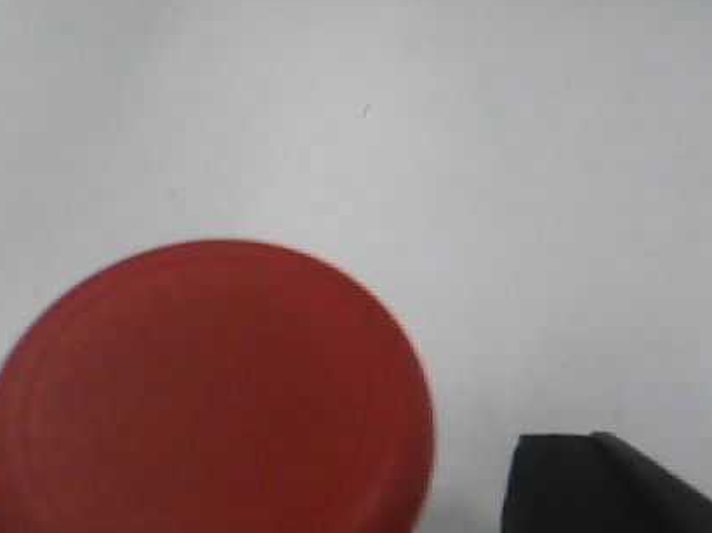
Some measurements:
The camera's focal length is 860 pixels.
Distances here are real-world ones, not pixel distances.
**Question:** Give me the direct distance from pixel (190, 405) to pixel (231, 172).
**Answer:** 126 millimeters

**Question:** Going by depth from the camera, is pixel (169, 84) the nearer one relative to pixel (231, 344)? Return a boolean.
**Answer:** false

**Question:** If you measured straight from pixel (19, 190) to pixel (169, 84) with a ruler, what would you get?
**Answer:** 49 millimeters

